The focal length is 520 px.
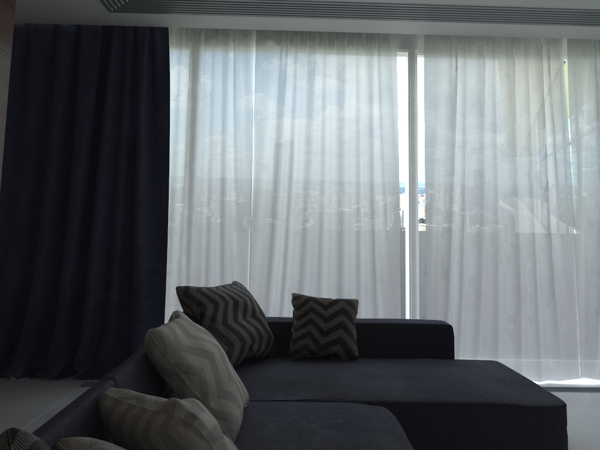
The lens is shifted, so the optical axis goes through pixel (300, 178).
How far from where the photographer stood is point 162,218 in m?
3.76

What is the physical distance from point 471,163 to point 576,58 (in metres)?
1.16

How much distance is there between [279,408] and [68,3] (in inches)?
116

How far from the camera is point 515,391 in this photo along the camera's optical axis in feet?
8.12

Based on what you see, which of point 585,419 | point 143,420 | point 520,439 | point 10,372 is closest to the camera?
point 143,420

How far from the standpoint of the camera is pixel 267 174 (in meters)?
3.92

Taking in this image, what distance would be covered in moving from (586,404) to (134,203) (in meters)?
3.28

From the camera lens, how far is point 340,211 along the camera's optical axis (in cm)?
382

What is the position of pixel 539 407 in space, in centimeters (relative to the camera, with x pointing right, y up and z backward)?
(106, -102, -230)

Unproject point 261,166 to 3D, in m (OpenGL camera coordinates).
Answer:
(-0.29, 0.10, -3.88)

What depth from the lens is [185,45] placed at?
400cm

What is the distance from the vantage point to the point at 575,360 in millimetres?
3743

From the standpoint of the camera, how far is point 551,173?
12.8 ft

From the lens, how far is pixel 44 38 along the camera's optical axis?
386 centimetres

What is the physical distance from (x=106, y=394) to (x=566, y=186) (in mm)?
3611

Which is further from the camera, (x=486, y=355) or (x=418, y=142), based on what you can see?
(x=418, y=142)

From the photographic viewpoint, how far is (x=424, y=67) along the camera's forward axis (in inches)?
156

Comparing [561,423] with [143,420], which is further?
[561,423]

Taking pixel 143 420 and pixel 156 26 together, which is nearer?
pixel 143 420

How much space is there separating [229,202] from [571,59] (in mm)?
2844

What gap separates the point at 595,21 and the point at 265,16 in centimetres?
232

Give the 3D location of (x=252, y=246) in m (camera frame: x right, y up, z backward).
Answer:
(-0.35, -0.50, -3.81)

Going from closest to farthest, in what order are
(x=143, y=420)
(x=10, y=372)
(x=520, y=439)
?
(x=143, y=420)
(x=520, y=439)
(x=10, y=372)
